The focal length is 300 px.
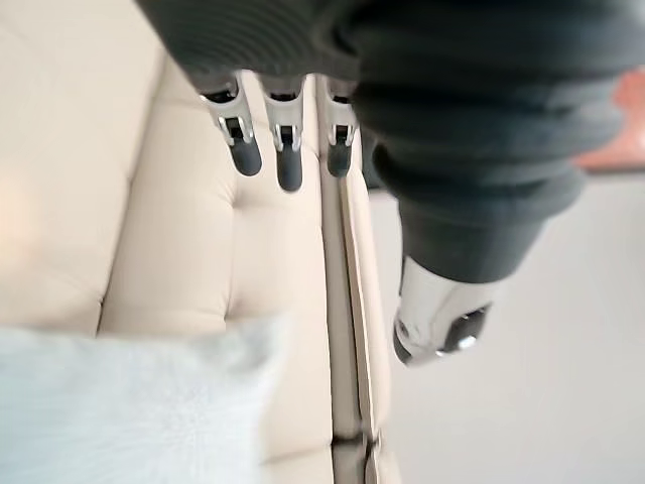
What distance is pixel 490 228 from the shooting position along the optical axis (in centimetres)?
6.0

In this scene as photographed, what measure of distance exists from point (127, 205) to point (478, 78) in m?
0.531

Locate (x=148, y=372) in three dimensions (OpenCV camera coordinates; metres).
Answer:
(-0.140, 0.094, 0.236)

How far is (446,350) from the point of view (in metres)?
0.089

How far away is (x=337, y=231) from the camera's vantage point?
0.715 metres

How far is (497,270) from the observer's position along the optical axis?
0.223 ft

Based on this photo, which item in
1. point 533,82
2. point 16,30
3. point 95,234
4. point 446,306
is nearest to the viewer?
point 533,82

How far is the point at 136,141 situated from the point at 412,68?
2.036ft

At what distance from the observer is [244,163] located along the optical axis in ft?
0.573

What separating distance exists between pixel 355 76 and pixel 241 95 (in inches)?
3.27

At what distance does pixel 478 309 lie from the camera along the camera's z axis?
0.254 ft

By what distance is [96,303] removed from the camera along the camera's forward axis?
15.43 inches

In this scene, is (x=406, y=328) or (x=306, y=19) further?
(x=406, y=328)

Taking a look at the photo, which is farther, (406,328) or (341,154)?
(341,154)

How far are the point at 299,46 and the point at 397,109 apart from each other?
0.025 metres

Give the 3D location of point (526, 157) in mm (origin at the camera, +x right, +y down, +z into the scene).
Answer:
(33, -15, 51)

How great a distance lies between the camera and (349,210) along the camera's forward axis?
0.726 meters

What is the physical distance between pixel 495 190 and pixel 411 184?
15 millimetres

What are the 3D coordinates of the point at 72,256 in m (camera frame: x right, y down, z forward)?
(-0.322, 0.008, 0.382)

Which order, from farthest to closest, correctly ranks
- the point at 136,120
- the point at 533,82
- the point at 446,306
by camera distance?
1. the point at 136,120
2. the point at 446,306
3. the point at 533,82

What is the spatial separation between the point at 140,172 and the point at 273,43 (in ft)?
1.739

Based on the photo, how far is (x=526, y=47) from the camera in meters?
0.040

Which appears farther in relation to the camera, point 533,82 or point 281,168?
point 281,168
